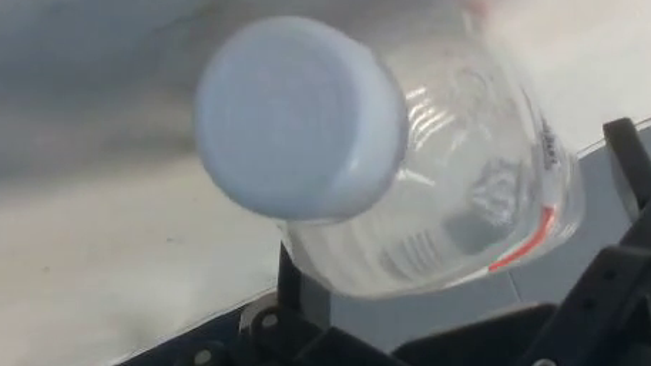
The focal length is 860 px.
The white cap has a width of 35 mm.
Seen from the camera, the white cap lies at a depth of 135 mm.
